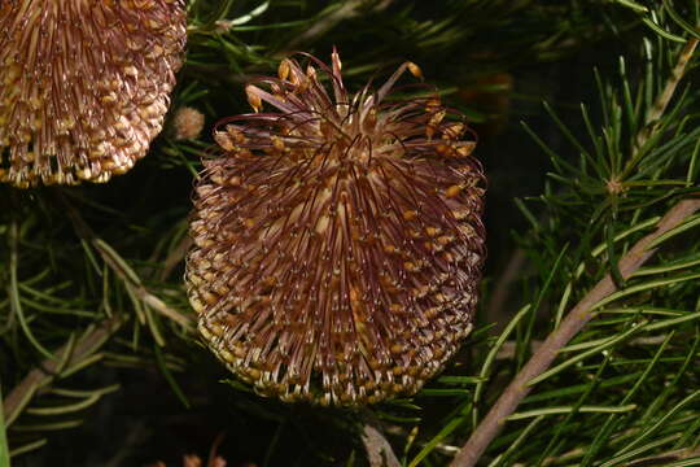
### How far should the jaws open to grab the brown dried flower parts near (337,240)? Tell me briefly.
About 6.3 centimetres.

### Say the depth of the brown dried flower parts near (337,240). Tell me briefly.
Approximately 30.2 centimetres.

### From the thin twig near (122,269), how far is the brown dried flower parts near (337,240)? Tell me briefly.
Around 9.8 centimetres, point to point.

